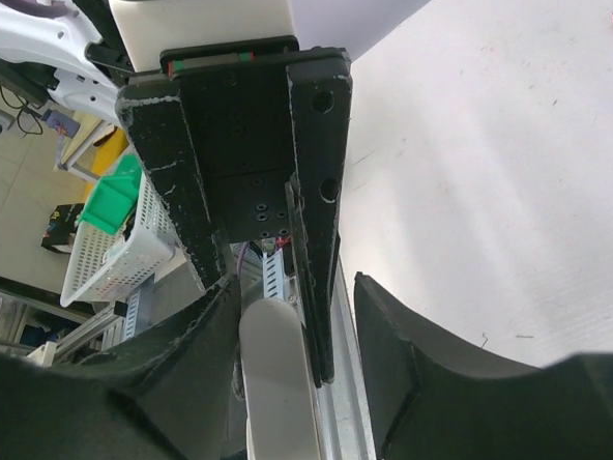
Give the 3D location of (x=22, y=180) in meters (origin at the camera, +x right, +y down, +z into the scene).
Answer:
(-1.810, -0.313, 2.523)

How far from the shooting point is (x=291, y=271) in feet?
1.765

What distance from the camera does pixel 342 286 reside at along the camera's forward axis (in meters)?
0.471

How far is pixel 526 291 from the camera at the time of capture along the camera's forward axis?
0.339 metres

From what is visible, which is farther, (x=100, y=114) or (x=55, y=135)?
(x=55, y=135)

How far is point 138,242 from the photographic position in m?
0.690

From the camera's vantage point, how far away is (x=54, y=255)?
97.69 inches

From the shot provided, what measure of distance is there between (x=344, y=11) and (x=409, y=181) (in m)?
0.378

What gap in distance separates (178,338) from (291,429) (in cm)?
6.7

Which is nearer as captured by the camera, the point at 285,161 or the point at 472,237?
the point at 285,161

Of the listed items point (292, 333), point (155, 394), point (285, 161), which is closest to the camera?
point (155, 394)

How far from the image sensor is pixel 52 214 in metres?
2.550

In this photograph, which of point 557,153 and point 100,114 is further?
point 100,114

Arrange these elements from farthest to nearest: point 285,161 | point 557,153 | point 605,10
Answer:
point 605,10 > point 557,153 > point 285,161

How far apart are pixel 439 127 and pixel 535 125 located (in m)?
0.106

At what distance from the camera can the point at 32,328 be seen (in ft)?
7.526

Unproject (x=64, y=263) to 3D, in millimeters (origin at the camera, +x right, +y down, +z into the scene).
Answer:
(-1530, 213, 2512)

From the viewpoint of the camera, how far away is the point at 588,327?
0.301m

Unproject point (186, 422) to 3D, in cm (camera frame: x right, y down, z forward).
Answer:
(-2.5, 4.0, 8.3)

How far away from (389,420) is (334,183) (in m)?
0.083

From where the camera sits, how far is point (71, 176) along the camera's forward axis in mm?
2806

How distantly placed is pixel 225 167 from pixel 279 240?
1.369ft

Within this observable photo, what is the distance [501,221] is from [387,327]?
1.069ft
